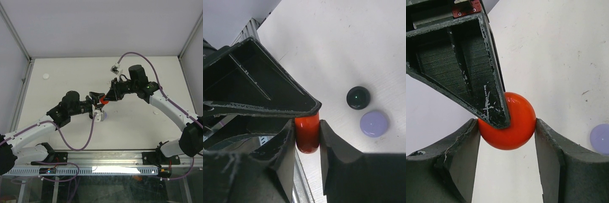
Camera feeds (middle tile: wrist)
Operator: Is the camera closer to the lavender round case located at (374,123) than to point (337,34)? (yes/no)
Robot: yes
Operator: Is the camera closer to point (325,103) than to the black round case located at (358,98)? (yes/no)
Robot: no
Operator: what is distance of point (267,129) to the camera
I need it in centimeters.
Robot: 17.7 centimeters
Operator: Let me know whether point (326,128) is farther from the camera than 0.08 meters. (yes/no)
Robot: yes
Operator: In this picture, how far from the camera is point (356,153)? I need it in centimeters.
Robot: 7.4 centimeters
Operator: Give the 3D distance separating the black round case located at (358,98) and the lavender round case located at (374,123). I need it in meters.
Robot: 0.057 meters
